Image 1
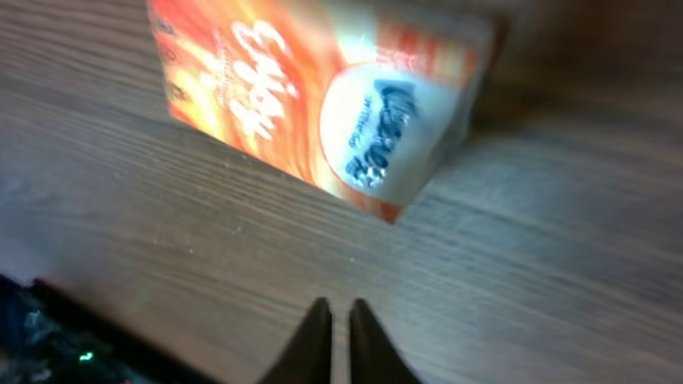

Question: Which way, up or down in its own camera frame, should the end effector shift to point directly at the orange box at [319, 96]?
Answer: up

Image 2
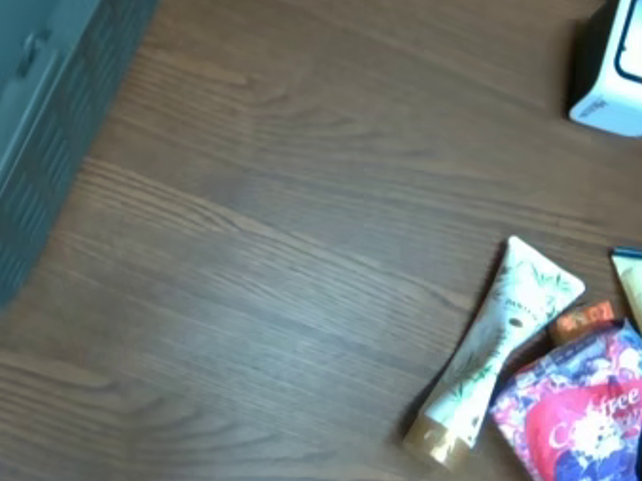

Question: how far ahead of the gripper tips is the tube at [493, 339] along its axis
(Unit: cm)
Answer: 33.8 cm

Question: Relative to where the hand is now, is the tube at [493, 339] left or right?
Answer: right

